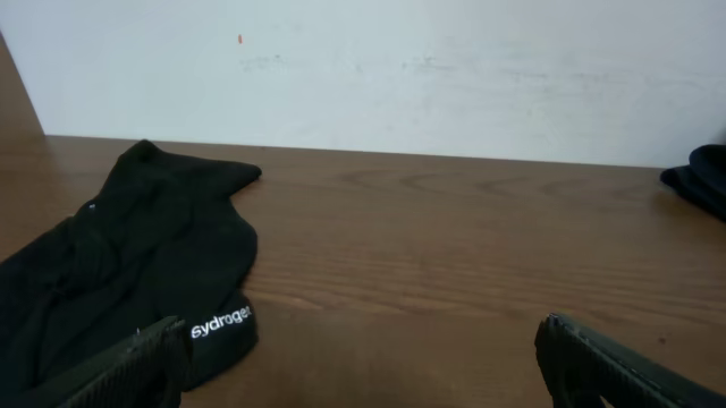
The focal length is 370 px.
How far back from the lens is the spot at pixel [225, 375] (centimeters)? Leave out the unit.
26.2
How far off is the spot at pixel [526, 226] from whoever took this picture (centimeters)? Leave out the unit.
45.0
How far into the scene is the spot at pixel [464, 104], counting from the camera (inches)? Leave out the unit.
22.8
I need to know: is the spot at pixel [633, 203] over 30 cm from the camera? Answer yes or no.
Yes
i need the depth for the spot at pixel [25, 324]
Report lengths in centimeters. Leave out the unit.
26.6
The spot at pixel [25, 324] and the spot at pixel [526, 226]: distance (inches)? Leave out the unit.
19.1
